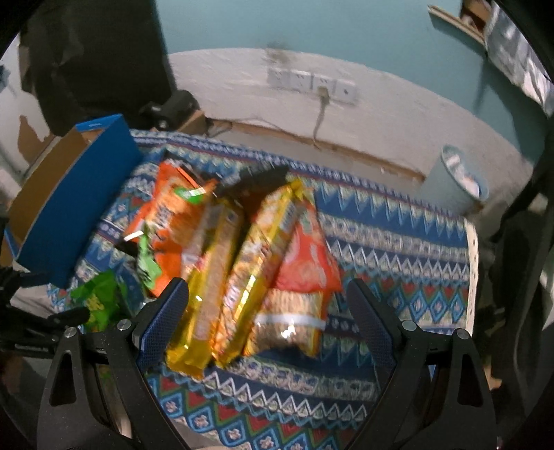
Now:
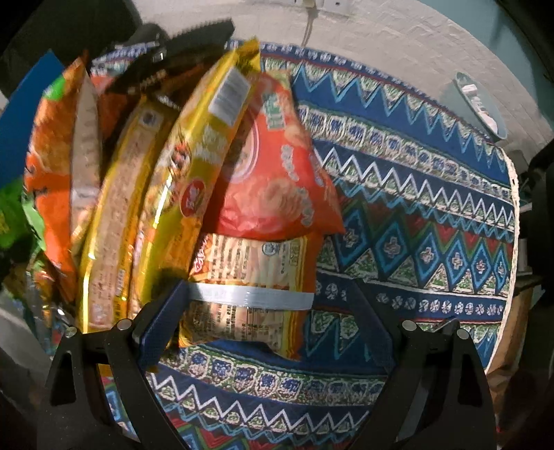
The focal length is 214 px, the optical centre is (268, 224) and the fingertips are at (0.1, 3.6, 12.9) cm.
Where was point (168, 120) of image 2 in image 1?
[240, 217]
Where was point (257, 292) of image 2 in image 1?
[298, 316]
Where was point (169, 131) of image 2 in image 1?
[247, 228]
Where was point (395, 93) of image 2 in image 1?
[379, 200]
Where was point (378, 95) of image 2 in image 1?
[368, 204]
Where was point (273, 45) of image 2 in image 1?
[303, 164]
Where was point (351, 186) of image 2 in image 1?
[347, 264]
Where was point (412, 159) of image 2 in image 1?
[387, 244]
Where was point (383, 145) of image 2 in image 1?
[369, 237]
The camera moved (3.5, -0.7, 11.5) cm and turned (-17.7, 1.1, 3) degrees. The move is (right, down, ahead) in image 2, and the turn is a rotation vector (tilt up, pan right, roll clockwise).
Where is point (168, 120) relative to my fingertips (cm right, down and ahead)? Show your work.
Same point in image 1: (240, 217)
Lens distortion: too large to triangulate
Depth ≈ 13.7 cm
Right of the camera ≈ -7.6 cm
Down from the camera ≈ -7.9 cm
From the fingertips = (right, down, depth) − fingertips = (-7.6, -7.9, 13.7) − (0.1, 3.6, 12.9) = (-7.7, -11.5, 0.8) cm
Between the fingers? no
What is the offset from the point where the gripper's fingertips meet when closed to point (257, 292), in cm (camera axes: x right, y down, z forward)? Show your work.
Same point in image 1: (298, 316)
Lens distortion: too large to triangulate
Depth ≈ 9.9 cm
Right of the camera ≈ -0.5 cm
Down from the camera ≈ 3.3 cm
From the fingertips = (right, down, depth) − fingertips = (-0.5, 3.3, 9.9) − (0.1, 3.6, 12.9) = (-0.6, -0.3, -3.0) cm
Between the fingers? maybe
